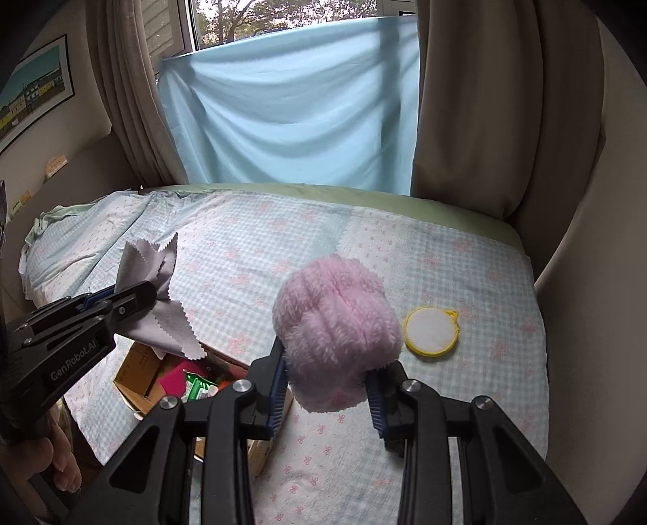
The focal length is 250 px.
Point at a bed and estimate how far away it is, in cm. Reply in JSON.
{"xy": [495, 350], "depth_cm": 39.4}
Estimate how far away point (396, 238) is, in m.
0.619
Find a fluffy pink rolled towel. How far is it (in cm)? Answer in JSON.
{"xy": [336, 326], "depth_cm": 8.9}
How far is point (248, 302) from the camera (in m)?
0.545
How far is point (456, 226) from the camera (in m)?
0.629
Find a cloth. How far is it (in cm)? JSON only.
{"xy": [154, 267], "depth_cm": 15.7}
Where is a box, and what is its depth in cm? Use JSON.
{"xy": [142, 364], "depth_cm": 38.8}
